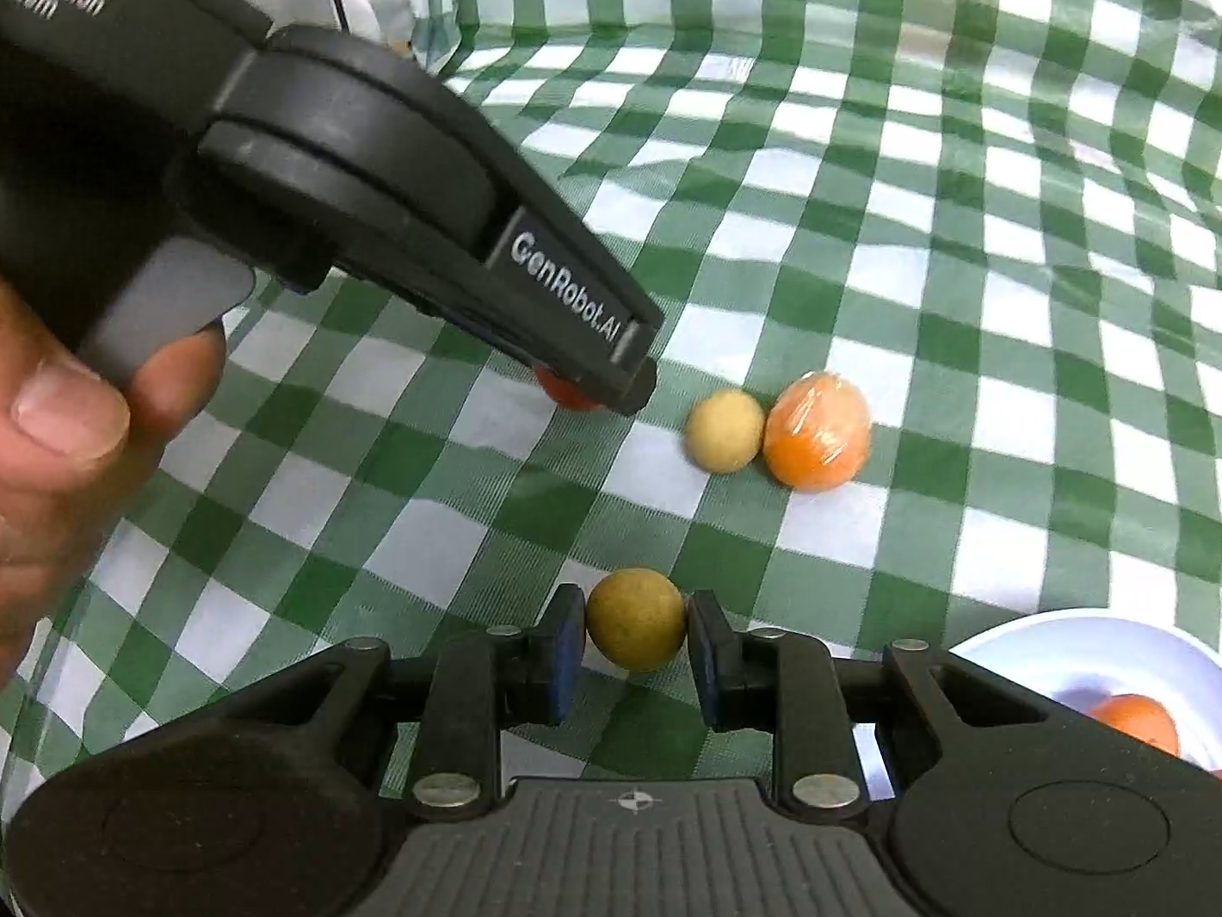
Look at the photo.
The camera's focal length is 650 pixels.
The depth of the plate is 15.9 cm.
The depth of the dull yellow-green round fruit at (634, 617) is 13.6 cm.
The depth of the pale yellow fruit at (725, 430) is 21.4 cm.
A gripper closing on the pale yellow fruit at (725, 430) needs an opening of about 2.8 cm.
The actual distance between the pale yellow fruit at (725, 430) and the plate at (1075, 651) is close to 13.9 cm.
